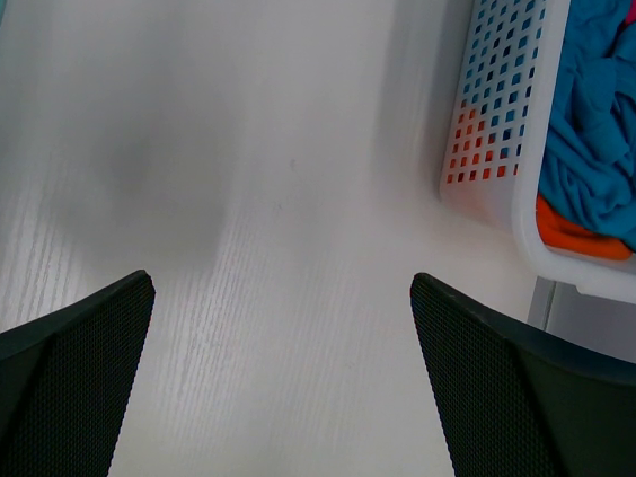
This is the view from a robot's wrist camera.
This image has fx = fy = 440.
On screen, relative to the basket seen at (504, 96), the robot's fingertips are lower.
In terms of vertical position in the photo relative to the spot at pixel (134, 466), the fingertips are further up.
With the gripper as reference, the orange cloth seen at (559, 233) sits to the right.
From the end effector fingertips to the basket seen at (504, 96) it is 18.6 cm.
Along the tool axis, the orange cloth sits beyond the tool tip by 9.1 cm.
